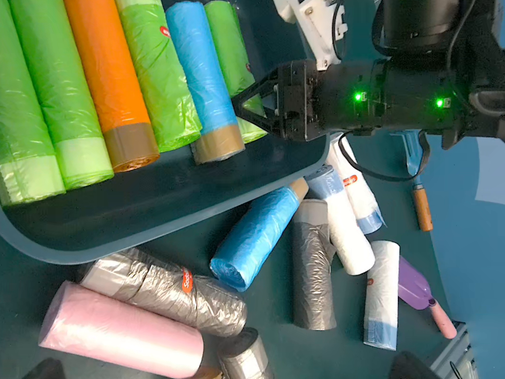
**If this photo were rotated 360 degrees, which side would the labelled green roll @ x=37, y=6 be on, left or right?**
Left.

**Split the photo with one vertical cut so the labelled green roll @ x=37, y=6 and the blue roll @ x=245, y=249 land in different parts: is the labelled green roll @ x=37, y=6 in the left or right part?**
Left.

